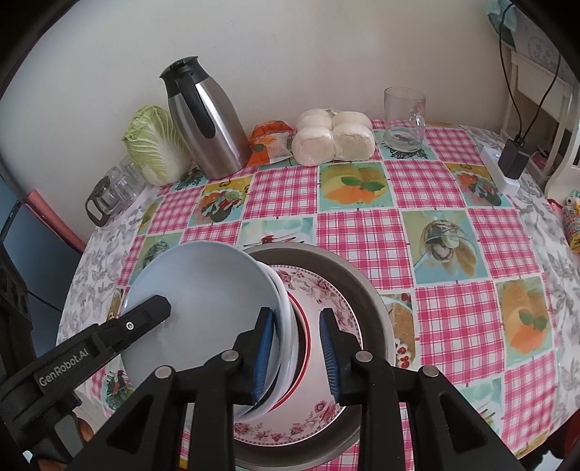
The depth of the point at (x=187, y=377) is 66 mm.
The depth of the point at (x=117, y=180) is 443 mm.
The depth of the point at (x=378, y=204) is 310 mm.
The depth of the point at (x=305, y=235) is 314 mm.
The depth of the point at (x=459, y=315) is 204 mm.
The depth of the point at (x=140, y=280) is 129 mm.
